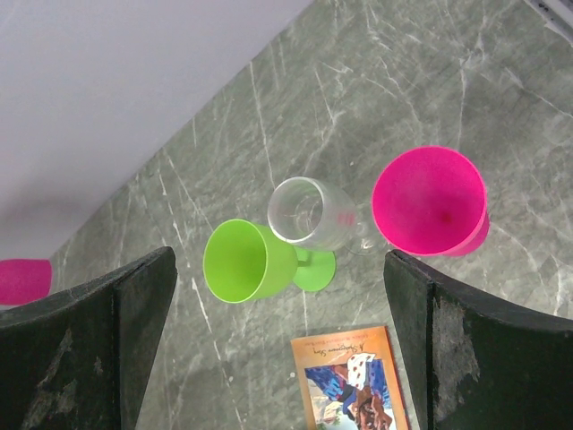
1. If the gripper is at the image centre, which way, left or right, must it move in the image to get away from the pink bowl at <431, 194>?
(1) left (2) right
1
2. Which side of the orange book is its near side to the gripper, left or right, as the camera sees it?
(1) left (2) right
1
